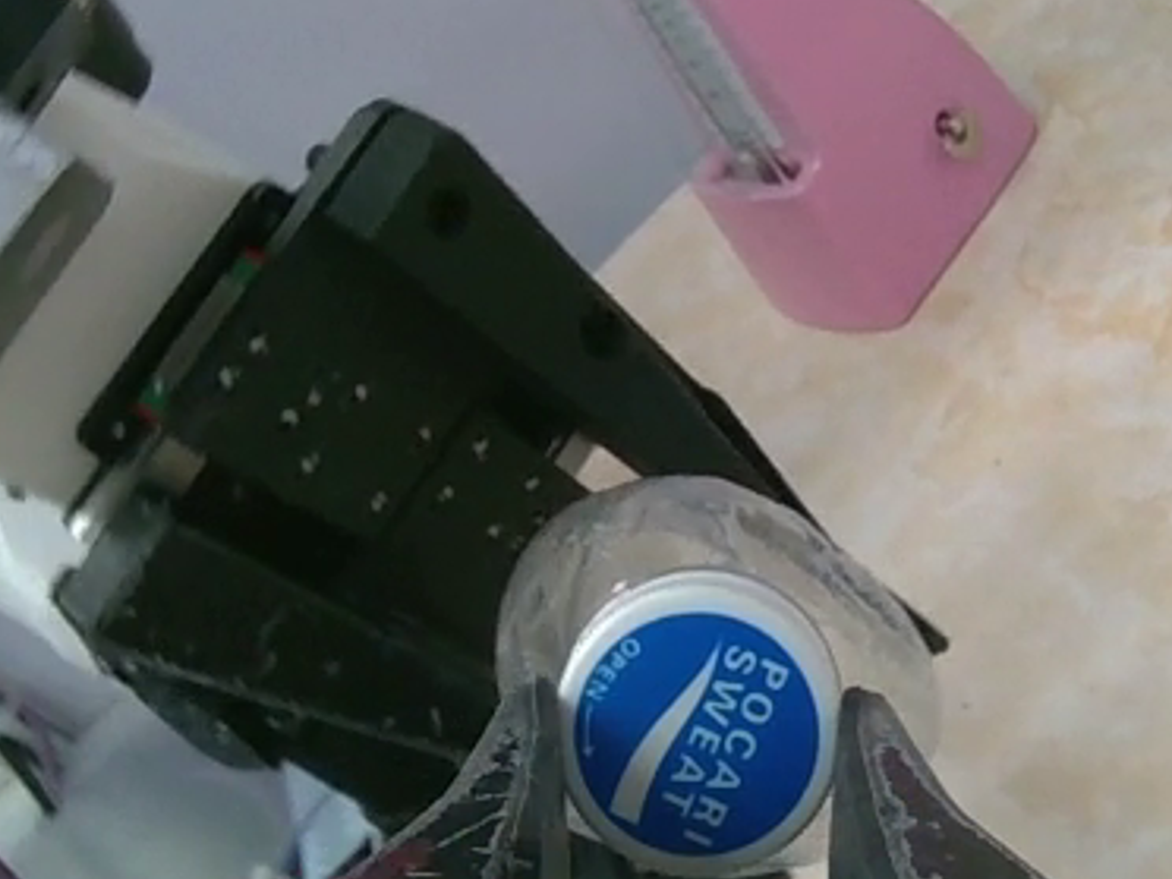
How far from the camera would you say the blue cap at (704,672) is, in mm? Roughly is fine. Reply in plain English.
Around 134 millimeters.
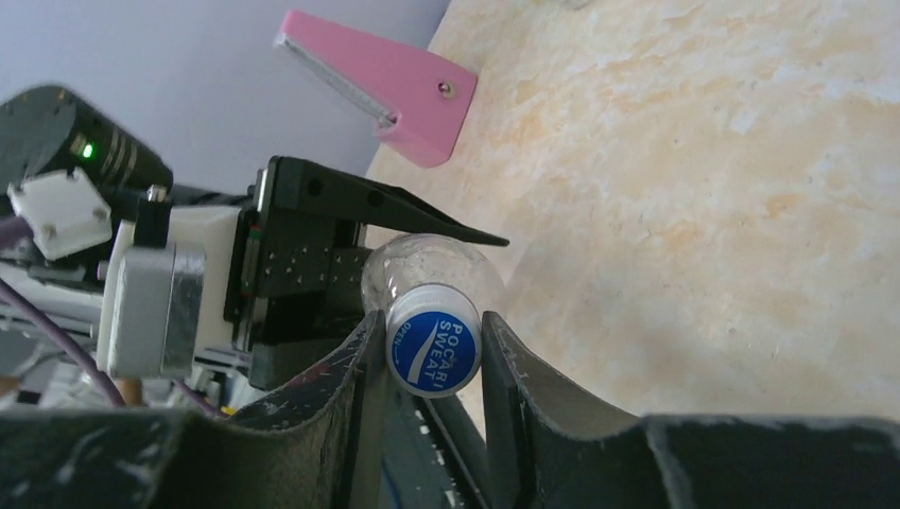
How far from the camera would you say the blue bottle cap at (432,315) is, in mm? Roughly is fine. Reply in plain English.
Around 124 millimeters.
